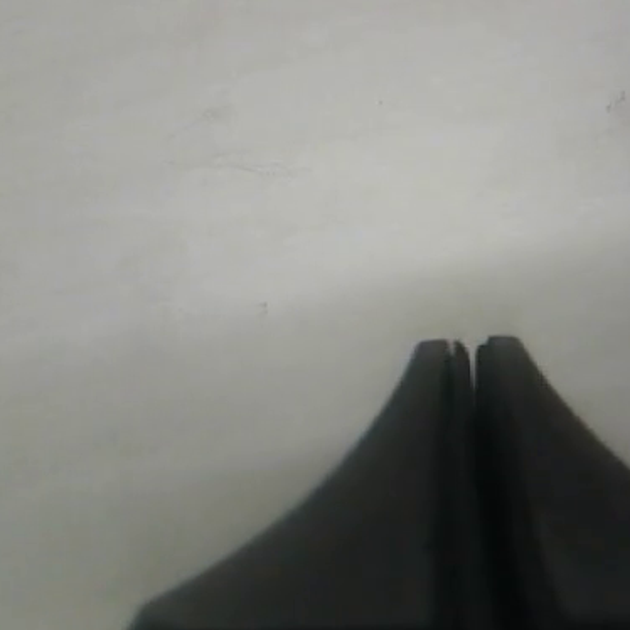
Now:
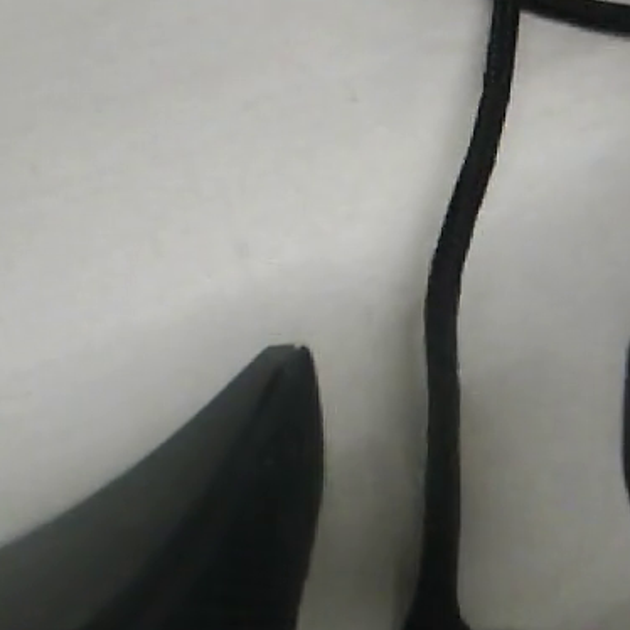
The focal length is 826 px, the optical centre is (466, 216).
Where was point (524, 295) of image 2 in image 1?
out of view
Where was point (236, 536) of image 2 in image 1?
on the gripper
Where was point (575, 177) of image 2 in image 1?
out of view
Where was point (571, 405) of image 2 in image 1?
out of view
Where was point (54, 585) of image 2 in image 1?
on the gripper
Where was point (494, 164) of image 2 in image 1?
out of view
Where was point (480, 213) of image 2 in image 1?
out of view
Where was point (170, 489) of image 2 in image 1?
on the gripper
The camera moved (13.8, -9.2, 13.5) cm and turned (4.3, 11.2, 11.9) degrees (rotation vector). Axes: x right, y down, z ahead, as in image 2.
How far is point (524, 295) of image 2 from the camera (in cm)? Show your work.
Match in image 1: out of view, so can't triangulate
Estimated depth: about 18.3 cm
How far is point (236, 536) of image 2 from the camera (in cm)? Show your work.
Match in image 1: it moves with the camera, so can't triangulate
Estimated depth: about 8.2 cm
